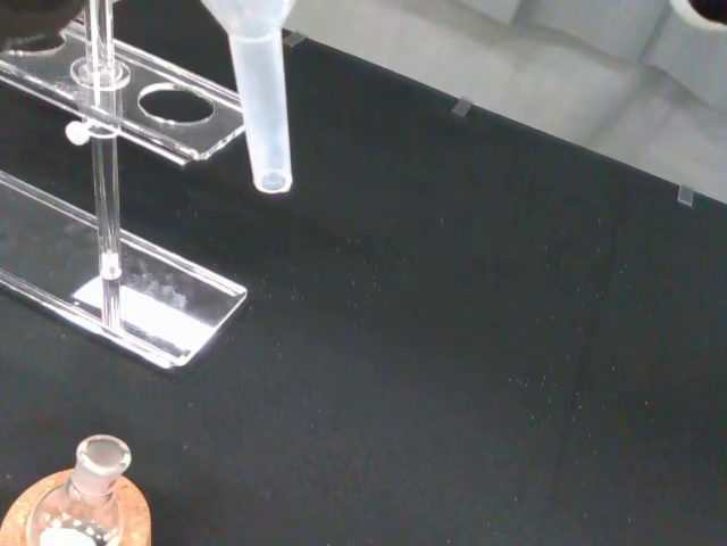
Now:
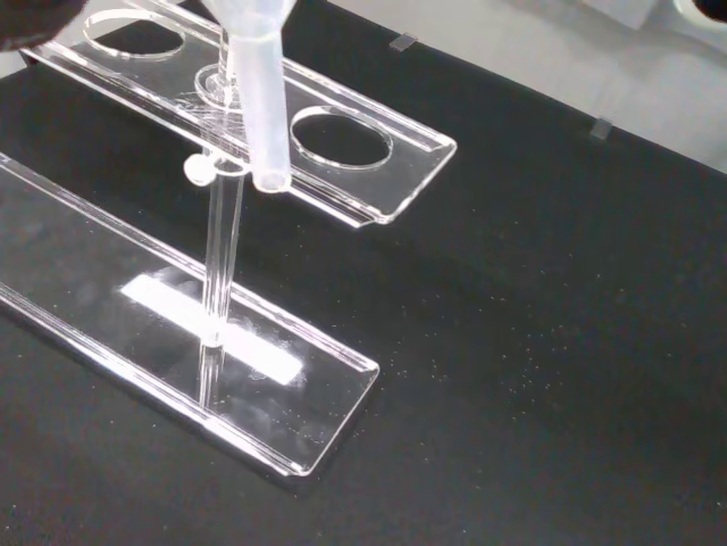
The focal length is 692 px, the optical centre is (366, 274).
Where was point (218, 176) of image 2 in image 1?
[93, 138]
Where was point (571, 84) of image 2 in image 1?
[459, 73]
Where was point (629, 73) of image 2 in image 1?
[506, 61]
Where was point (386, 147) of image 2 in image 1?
[211, 110]
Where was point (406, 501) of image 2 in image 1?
[261, 382]
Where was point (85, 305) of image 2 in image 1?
[9, 252]
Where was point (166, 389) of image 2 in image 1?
[73, 310]
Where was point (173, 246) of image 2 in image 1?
[82, 207]
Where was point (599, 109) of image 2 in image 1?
[484, 94]
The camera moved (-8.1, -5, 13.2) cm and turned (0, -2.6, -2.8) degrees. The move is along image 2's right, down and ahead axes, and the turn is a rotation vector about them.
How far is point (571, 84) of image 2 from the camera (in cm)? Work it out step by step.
Same point in image 1: (459, 73)
Lens distortion: small
Without the rotation = (459, 73) rotated by (0, 2.6, 2.8) degrees = (501, 77)
Parallax in x = 501 - 571 = -70 px
Pixels from centre = 501 - 366 = 135 px
Depth = (focal length × move right - pixels from centre × move ahead) / parallax = (692 × (-8.1) - 135 × 13.2) / (-70) = (-5605.2 - 1782) / (-70) = -7387.2 / (-70) = 105.5 cm
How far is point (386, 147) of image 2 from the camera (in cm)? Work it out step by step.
Same point in image 1: (211, 110)
Lens distortion: small
Without the rotation = (211, 110) rotated by (0, 2.6, 2.8) degrees = (252, 105)
Parallax in x = 252 - 386 = -134 px
Pixels from centre = 252 - 366 = -114 px
Depth = (focal length × move right - pixels from centre × move ahead) / parallax = (692 × (-8.1) - (-114) × 13.2) / (-134) = (-5605.2 - (-1504.8)) / (-134) = -4100.4 / (-134) = 30.6 cm
